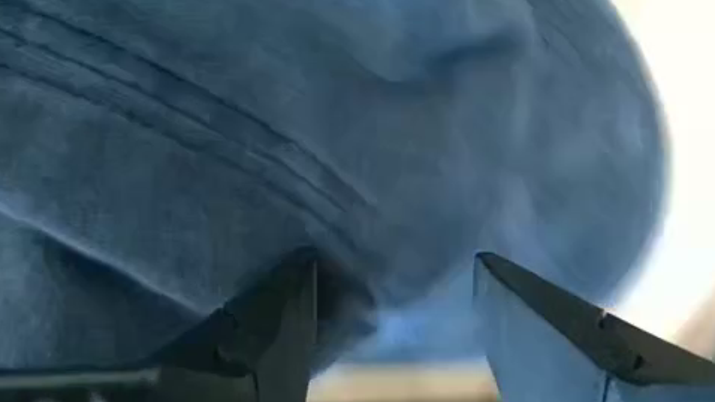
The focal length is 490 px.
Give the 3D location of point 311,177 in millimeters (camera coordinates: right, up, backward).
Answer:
(-9, 5, -98)

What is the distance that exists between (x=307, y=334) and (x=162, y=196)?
37mm

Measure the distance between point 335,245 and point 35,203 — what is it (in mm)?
55

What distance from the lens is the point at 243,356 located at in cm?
6.1

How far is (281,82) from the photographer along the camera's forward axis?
0.094m

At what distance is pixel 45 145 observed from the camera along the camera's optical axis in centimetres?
8.2

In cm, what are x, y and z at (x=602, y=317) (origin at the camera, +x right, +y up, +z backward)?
(3.8, -1.8, -7.5)

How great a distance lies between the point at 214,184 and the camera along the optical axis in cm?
9.1

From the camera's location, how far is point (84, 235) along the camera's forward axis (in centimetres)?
8.5

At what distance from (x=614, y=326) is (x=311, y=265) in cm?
5.4

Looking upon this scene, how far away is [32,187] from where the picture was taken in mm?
81

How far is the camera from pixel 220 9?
8.9cm

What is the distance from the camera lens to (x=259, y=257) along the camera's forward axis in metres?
0.096

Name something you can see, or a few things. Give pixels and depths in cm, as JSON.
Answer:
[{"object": "cap", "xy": [249, 108], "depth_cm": 9.2}]

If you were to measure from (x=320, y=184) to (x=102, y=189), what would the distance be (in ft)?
0.132
